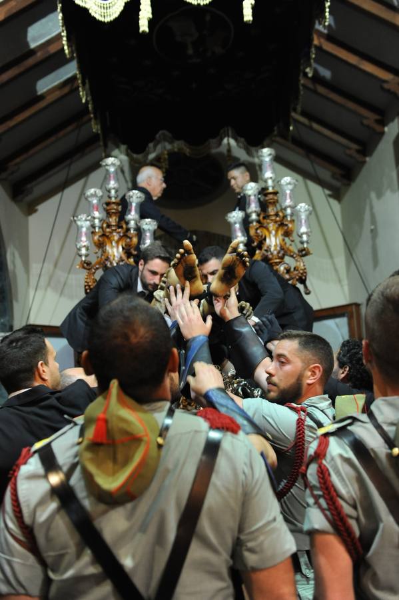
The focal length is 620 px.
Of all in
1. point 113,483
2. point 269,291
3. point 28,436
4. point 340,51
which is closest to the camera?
point 113,483

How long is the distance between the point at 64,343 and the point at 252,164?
3422mm

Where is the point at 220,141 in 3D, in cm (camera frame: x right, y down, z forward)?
(22, -167, 652)

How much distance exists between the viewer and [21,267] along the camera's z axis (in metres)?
7.42

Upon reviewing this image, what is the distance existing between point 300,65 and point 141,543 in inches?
202

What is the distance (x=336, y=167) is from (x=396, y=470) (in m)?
6.92

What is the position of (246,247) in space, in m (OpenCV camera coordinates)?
(0.44, -0.50, 5.80)

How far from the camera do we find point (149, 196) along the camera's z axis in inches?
236

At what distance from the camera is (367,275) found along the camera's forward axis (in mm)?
7086

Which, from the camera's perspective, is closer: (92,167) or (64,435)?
(64,435)

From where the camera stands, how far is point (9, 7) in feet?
16.0

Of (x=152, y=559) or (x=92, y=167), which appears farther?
(x=92, y=167)

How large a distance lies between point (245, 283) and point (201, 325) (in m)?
2.62

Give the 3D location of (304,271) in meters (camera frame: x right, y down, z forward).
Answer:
(0.93, -0.26, 5.47)

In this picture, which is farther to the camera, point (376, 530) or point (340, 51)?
point (340, 51)

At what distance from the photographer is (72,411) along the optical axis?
6.75ft

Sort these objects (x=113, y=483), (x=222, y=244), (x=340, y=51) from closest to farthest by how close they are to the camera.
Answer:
1. (x=113, y=483)
2. (x=340, y=51)
3. (x=222, y=244)

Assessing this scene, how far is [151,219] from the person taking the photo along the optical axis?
18.8 feet

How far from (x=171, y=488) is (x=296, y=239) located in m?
6.91

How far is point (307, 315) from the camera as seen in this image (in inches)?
192

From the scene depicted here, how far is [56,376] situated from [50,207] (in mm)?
6004

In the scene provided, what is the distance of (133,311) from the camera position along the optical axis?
4.18 ft

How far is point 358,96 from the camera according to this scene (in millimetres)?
6391
